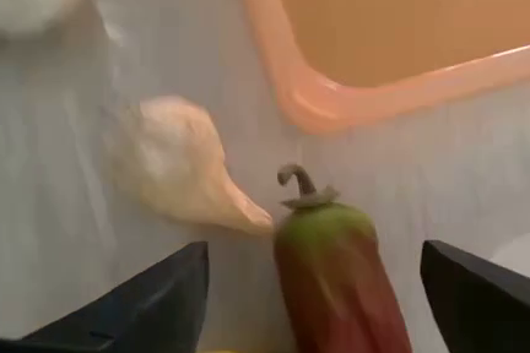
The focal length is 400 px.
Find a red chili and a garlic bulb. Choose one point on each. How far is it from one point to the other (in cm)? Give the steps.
Red chili: at (341, 288), depth ≈ 14.5 cm
Garlic bulb: at (177, 166), depth ≈ 13.5 cm
Offset across the image ≈ 7.2 cm
Depth offset = 14.5 - 13.5 = 1.0 cm
Distance = √(offset across the image² + depth offset²) = √(7.2² + 1.0²) = 7.3 cm
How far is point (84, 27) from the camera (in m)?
0.171
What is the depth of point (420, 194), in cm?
18.3
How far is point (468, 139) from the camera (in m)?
0.190
